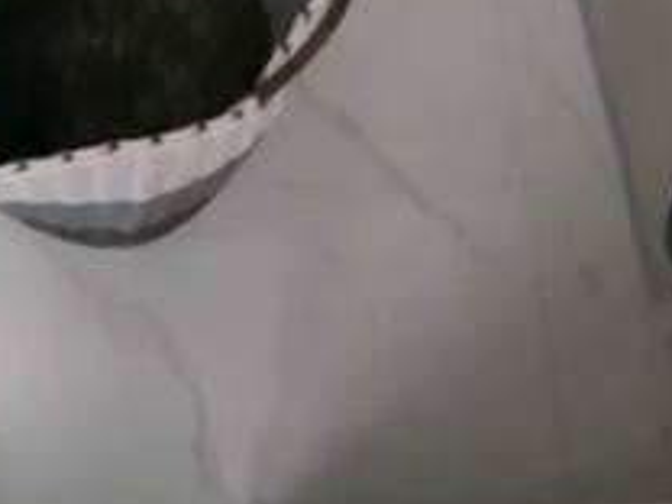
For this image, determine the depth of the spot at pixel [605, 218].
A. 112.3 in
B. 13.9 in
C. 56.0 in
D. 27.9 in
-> C. 56.0 in
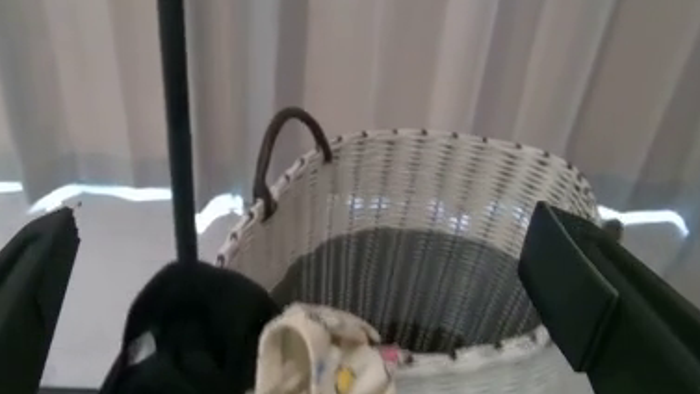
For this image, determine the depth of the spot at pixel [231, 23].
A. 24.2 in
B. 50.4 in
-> B. 50.4 in
